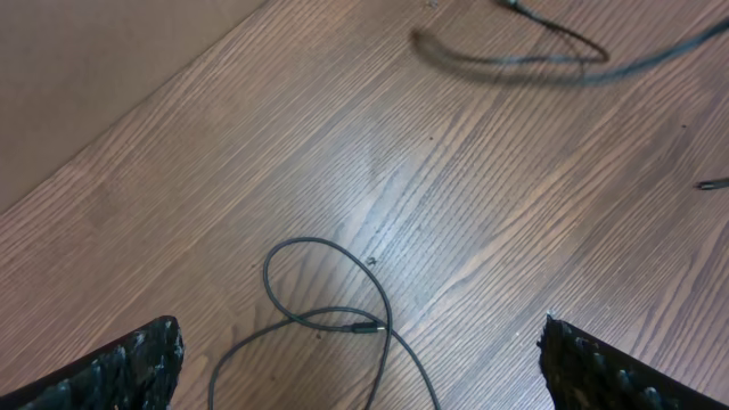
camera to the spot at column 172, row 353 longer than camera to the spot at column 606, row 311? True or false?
False.

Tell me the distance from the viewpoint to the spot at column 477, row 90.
16.6 inches.

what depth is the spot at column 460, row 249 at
15.1 inches.

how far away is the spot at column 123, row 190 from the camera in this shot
15.5 inches.

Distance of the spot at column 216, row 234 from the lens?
15.1 inches.

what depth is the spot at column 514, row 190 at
15.6 inches.

